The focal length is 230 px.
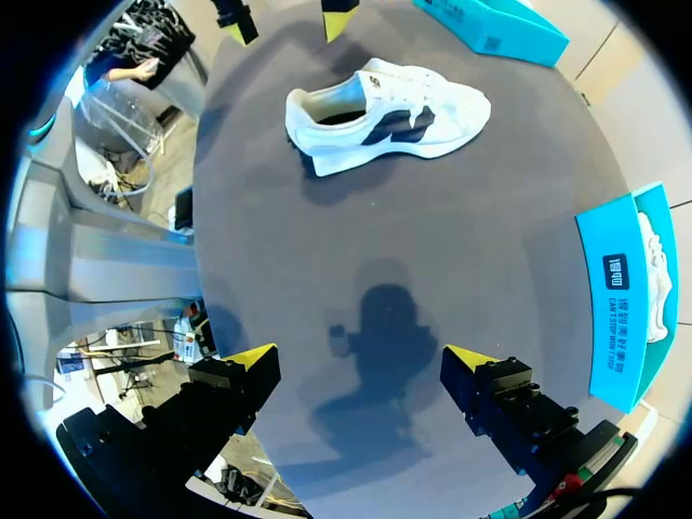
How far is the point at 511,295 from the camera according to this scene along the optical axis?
0.264 meters

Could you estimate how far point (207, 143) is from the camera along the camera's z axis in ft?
1.091

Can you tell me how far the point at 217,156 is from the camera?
12.81 inches

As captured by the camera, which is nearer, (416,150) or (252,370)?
(252,370)

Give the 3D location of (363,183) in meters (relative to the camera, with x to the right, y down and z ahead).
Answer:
(0.004, -0.112, 0.293)

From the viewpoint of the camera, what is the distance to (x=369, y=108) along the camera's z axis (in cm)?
19.8

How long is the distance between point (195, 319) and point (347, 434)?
84.6 centimetres

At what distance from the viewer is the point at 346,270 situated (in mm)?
289

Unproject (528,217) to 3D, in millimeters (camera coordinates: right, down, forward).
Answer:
(248, -71, 266)

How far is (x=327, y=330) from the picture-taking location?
28.8 cm

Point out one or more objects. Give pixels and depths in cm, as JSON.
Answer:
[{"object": "white shoe", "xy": [384, 112], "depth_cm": 20.5}]

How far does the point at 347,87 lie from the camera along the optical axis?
215 mm

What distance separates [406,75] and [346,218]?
8.18 inches

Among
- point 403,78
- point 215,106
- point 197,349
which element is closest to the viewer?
point 403,78

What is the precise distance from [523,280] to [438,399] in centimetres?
20.7

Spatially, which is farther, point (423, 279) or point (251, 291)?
point (251, 291)

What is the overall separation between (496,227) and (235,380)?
12.78 inches

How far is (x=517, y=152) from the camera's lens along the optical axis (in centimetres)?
27.1
